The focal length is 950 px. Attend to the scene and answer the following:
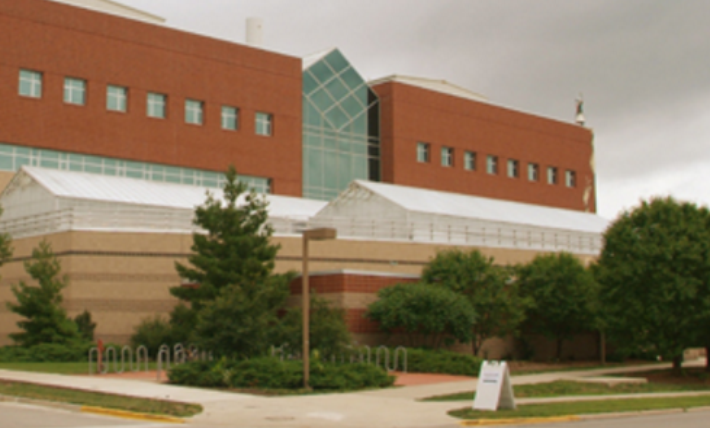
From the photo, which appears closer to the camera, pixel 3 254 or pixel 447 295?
pixel 3 254

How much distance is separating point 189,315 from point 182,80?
2559 centimetres

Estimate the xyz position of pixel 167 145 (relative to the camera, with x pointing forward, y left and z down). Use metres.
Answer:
(53.52, 10.68, -3.90)

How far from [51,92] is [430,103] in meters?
29.9

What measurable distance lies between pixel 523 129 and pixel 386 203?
111ft

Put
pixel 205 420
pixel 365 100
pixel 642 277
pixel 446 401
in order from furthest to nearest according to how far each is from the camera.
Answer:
pixel 365 100, pixel 642 277, pixel 446 401, pixel 205 420

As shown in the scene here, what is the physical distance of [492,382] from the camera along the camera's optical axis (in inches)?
771

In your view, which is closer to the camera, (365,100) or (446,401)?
(446,401)

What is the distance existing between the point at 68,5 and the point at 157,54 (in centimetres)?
589

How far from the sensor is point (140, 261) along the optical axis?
124 ft

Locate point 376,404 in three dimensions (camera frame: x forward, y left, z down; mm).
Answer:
(20349, -438, 4024)

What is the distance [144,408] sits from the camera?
1811 centimetres

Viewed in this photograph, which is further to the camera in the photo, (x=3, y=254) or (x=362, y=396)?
(x=3, y=254)

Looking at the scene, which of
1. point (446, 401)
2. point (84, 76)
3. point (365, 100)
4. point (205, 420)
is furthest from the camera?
point (365, 100)

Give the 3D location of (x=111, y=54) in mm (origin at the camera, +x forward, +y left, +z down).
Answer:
(51632, 13491, -8855)

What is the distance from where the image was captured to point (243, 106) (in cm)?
5783

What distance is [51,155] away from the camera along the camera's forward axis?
4895 cm

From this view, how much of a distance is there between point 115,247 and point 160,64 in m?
19.2

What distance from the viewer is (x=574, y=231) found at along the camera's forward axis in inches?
2339

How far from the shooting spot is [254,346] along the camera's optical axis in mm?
26097

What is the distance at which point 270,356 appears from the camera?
25.4 m

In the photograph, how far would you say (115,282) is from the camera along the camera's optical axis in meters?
37.2

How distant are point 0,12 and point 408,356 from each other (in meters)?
30.2
